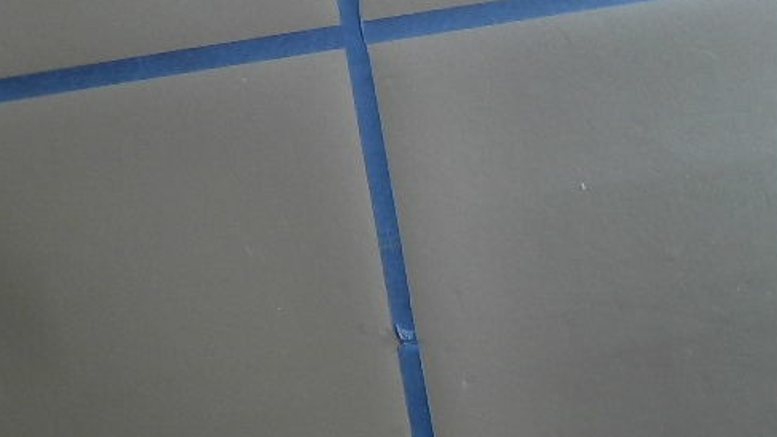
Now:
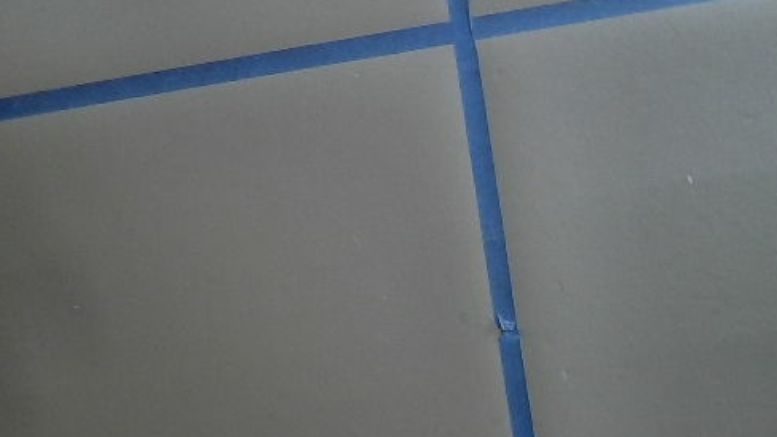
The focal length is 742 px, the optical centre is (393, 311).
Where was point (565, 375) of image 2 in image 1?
[465, 384]
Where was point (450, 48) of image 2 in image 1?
[342, 52]
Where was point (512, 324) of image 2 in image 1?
[411, 334]
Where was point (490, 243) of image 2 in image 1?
[387, 251]
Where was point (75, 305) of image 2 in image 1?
out of view
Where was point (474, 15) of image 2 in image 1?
[365, 19]
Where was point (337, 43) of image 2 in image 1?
[224, 46]
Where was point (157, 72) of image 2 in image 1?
[32, 74]
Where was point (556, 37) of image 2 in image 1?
[448, 42]
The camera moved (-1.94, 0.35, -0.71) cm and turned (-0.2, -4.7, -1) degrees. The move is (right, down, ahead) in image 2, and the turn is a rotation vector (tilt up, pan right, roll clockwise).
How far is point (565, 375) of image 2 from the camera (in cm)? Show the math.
In image 1: (465, 384)
Lens distortion: small
Corrected for the turn = (465, 384) rotated by (0.2, 4.7, 1) degrees = (526, 384)
Parallax in x = 526 − 565 = -39 px
Pixels from centre = 526 − 393 = 133 px
Depth = (focal length × move right − pixels from centre × move ahead) / parallax = (742 × (-1.94) − 133 × (-0.71)) / (-39) = (-1439.48 − (-94.43)) / (-39) = -1345.05 / (-39) = 34.5 cm
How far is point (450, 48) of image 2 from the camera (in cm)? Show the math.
In image 1: (342, 52)
Lens distortion: small
Corrected for the turn = (342, 52) rotated by (0.2, 4.7, 1) degrees = (407, 49)
Parallax in x = 407 − 450 = -43 px
Pixels from centre = 407 − 393 = 14 px
Depth = (focal length × move right − pixels from centre × move ahead) / parallax = (742 × (-1.94) − 14 × (-0.71)) / (-43) = (-1439.48 − (-9.94)) / (-43) = -1429.54 / (-43) = 33.2 cm
